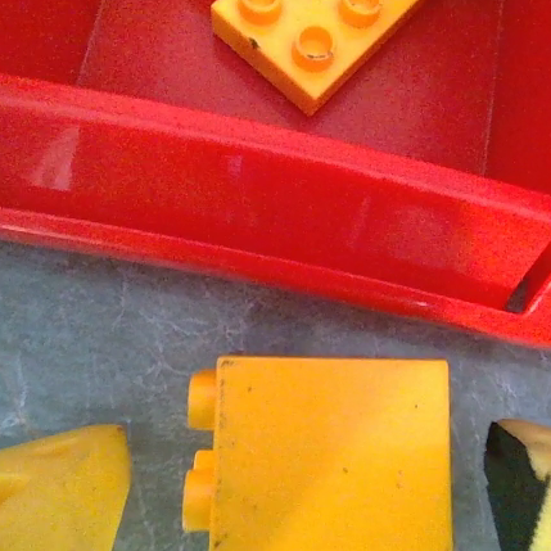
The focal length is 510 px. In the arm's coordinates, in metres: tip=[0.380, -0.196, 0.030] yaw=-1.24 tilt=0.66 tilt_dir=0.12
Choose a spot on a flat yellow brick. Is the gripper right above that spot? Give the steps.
Flat yellow brick: pixel (334, 10)
Spot straight below the gripper: (302, 448)
Error right in the image: about 0.009 m
Error up in the image: about 0.093 m
Image right, in the arm's axes = (cos(yaw), sin(yaw)) = (cos(-1.24), sin(-1.24)) = (0.325, -0.946)
Image up, in the arm's axes = (-sin(yaw), cos(yaw)) = (0.946, 0.325)
Move = error right * image right + error up * image up = 0.009 * (0.325, -0.946) + 0.093 * (0.946, 0.325) = (0.091, 0.022) m
Goal = tip + move = (0.380, -0.196) + (0.091, 0.022) = (0.471, -0.174) m
Distance to move = sqrt(0.091^2 + 0.022^2) = 0.094 m
Lined up (within 0.02 m)? 0.094 >= 0.02, so no
